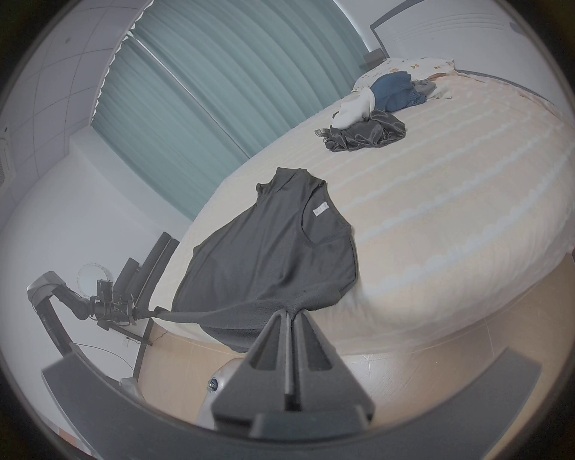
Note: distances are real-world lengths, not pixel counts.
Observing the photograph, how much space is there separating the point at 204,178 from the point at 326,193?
7.052ft

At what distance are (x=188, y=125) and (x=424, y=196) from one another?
7.195 ft

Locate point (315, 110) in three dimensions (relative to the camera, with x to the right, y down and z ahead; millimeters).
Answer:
(294, -1216, 1334)

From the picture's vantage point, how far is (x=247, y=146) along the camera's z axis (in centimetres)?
163.2

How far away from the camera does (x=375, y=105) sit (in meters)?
0.34

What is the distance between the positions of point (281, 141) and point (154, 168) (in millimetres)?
2043

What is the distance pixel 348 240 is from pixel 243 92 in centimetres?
179.1

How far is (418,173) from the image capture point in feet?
0.68

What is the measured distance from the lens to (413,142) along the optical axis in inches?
9.92

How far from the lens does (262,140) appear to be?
1582 millimetres

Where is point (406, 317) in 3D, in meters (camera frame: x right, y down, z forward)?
(0.136, 0.100, 0.135)

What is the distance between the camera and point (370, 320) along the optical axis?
154 mm

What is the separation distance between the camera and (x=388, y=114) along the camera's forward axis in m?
0.29

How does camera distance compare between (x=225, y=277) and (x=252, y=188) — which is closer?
(x=225, y=277)

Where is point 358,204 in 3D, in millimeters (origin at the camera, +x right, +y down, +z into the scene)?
(124, -44, 254)

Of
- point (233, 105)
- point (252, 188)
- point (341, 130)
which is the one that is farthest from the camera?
point (233, 105)

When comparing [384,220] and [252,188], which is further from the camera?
[252,188]

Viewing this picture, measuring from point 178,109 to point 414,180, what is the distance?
2216 mm

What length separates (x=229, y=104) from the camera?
129.2 centimetres

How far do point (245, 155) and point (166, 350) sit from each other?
7.608 ft

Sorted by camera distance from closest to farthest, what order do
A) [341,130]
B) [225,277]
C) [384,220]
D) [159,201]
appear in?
1. [384,220]
2. [225,277]
3. [341,130]
4. [159,201]

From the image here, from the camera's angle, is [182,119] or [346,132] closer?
[346,132]

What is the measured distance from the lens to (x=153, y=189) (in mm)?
2023
